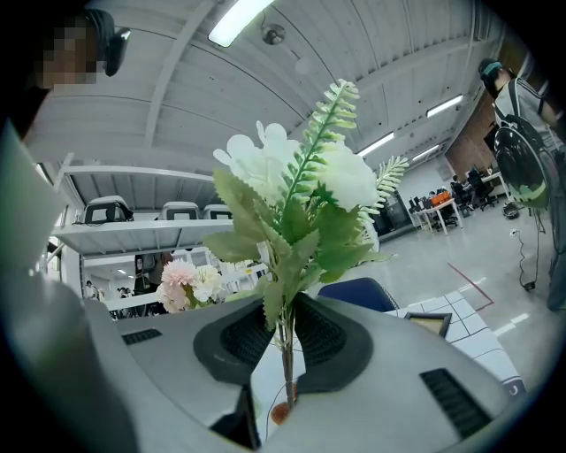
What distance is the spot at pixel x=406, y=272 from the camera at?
Roughly 239.5 cm.
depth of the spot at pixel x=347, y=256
Roughly 9.2 cm.
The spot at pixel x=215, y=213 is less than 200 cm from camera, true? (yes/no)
Yes.
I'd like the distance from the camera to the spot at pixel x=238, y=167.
Roughly 9.9 cm.
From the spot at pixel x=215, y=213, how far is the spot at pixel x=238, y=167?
Roughly 124.7 cm.
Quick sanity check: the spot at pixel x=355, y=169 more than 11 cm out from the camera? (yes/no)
No.
